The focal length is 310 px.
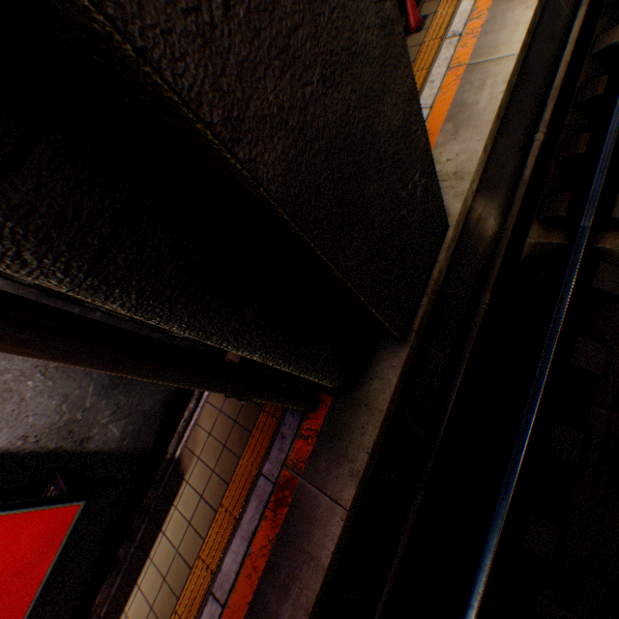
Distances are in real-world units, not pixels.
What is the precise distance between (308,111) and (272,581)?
4.26 m

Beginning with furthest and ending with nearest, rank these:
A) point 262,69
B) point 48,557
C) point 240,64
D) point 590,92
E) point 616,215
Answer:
point 590,92, point 616,215, point 48,557, point 262,69, point 240,64

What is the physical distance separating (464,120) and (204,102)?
4.32m

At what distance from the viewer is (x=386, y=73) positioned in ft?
6.33

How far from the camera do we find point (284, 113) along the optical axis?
4.55ft

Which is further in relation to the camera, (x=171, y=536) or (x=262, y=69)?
(x=171, y=536)

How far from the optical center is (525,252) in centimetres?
434

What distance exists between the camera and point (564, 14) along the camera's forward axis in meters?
5.04

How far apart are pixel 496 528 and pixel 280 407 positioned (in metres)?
2.64

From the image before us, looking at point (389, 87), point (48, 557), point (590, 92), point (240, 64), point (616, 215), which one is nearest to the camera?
point (240, 64)

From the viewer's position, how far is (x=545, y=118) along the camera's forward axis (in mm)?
4621

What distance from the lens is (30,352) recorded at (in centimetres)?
147

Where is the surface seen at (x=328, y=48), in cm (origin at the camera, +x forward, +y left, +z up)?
(150, -9, 126)

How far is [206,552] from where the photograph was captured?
374cm

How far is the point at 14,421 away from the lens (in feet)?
10.1

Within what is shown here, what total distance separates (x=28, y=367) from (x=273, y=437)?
2.68 meters

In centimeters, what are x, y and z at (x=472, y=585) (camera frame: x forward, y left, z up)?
(315, -166, -281)

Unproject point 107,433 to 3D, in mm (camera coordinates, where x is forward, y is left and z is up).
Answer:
(3844, 2504, -1544)

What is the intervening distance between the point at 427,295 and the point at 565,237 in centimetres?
232

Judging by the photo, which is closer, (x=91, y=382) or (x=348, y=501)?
(x=348, y=501)

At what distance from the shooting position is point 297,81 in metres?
1.40

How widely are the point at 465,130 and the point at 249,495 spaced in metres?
5.43

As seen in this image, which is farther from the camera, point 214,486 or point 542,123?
point 542,123
